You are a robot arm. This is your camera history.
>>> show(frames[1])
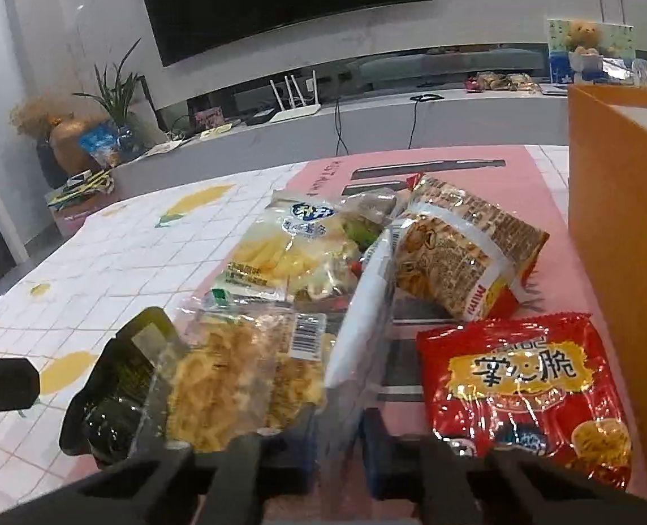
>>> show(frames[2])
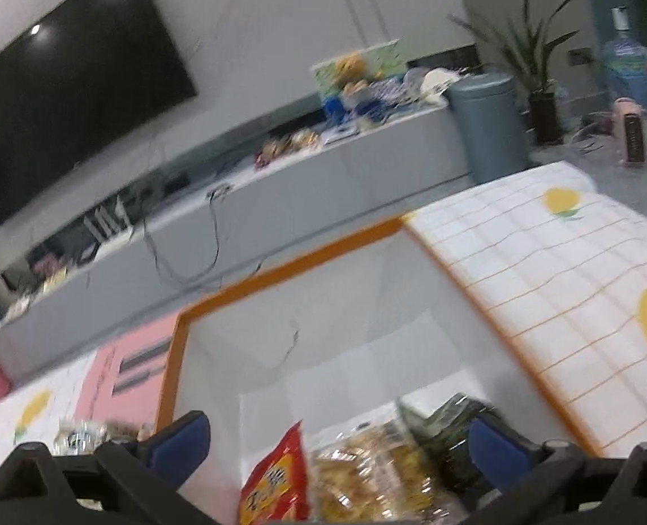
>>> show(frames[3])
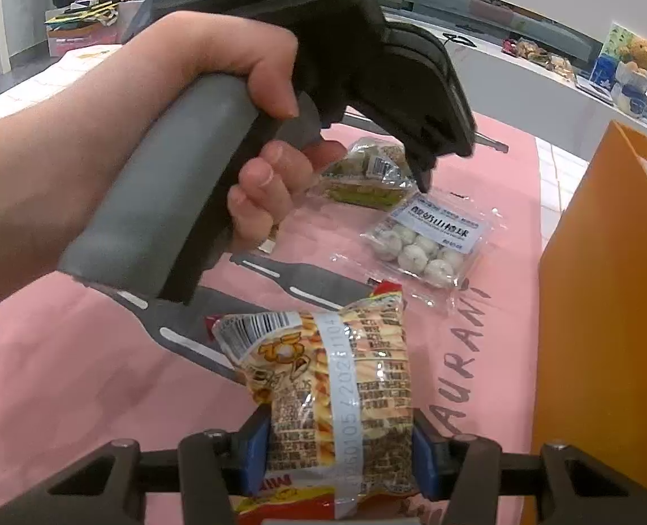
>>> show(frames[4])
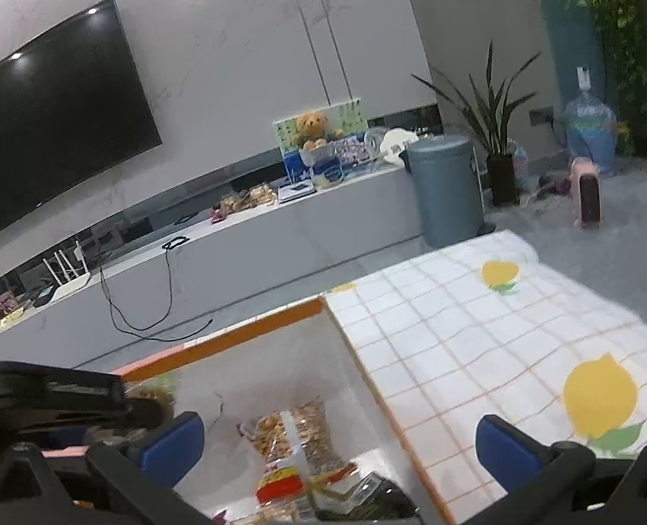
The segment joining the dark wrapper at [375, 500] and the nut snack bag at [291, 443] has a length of 8.1 cm.
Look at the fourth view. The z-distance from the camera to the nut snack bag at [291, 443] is 30.3 cm.
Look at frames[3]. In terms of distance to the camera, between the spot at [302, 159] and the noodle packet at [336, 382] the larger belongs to the spot at [302, 159].
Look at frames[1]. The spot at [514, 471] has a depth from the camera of 6.9 cm.
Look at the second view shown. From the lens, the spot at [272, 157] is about 164.1 cm away.
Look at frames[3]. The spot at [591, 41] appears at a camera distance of 118.9 cm.
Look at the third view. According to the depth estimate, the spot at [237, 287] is 21.5 cm from the camera.
